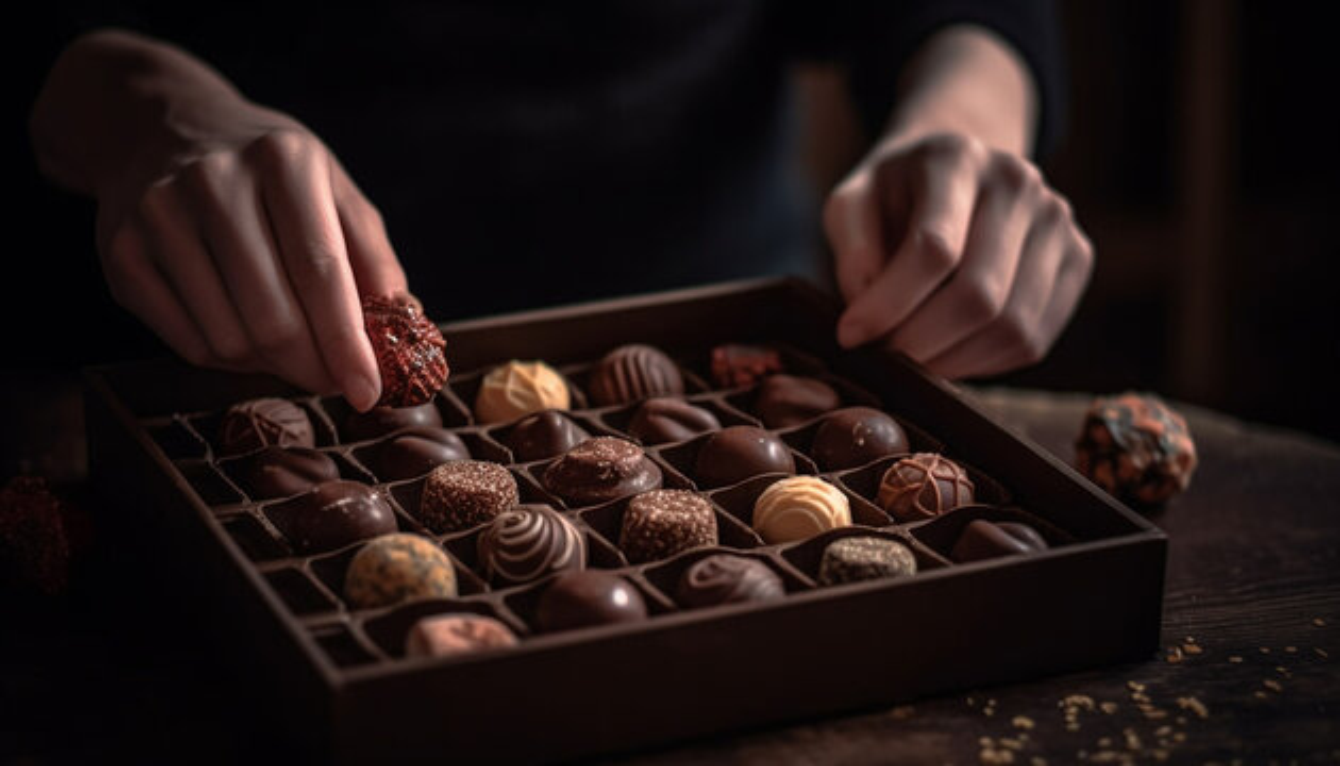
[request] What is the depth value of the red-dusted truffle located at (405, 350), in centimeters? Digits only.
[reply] 71.9
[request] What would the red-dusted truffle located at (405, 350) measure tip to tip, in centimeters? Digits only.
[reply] 3.0
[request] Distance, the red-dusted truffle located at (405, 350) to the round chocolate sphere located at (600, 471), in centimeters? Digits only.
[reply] 6.7
